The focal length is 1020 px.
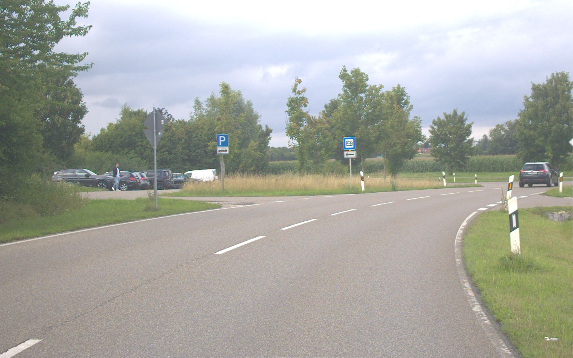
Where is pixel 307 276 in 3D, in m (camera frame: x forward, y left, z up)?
(13.55, -0.30, -1.33)

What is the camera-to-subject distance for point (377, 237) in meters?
20.5

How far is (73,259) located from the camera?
49.9ft

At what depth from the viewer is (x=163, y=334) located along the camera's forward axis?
8.93m

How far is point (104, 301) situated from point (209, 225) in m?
12.2

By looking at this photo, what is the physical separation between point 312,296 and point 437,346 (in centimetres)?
300

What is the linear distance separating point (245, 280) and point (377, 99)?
5119 cm

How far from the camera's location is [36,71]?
81.9 feet

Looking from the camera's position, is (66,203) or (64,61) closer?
(64,61)

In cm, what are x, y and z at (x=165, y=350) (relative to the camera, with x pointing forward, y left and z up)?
(821, 96, -140)

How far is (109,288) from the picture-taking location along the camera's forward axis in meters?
11.9

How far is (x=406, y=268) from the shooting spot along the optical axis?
14781 mm

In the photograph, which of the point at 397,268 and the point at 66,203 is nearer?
the point at 397,268

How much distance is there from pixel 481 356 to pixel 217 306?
342 centimetres

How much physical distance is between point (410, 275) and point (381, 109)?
50.9 metres

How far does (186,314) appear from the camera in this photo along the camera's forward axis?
10.0 meters

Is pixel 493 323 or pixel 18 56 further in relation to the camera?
pixel 18 56

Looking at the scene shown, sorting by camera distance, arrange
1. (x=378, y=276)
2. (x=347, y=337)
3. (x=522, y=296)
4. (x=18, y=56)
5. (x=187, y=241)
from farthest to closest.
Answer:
(x=18, y=56)
(x=187, y=241)
(x=378, y=276)
(x=522, y=296)
(x=347, y=337)

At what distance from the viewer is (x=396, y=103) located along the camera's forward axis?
77553 millimetres

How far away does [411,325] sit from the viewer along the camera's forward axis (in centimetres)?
968

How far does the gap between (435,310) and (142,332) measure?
3.27 m

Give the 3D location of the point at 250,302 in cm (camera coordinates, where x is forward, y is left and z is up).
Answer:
(1090, 36, -135)

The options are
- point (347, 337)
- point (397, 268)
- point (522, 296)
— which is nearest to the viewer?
point (347, 337)
